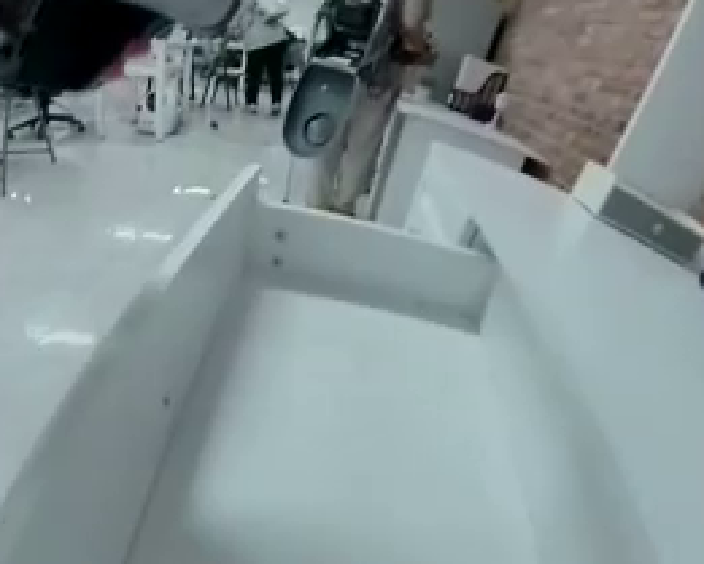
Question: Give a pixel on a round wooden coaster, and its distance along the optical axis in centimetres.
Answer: Round wooden coaster not found

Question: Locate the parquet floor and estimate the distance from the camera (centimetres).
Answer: Parquet floor not visible

